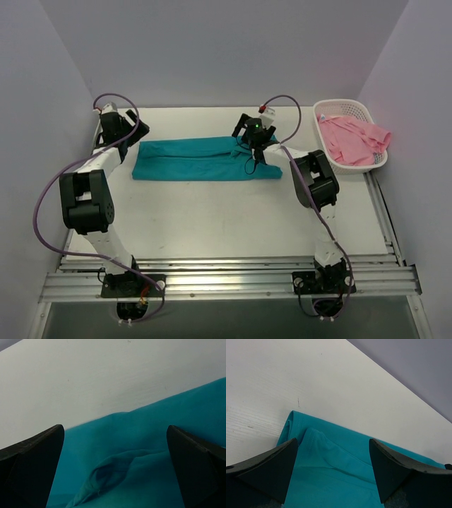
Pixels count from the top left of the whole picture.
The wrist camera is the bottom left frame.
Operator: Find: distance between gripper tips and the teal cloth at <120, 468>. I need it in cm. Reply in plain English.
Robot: Straight-line range from the fingertips to the teal cloth at <120, 468>: 5.3 cm.
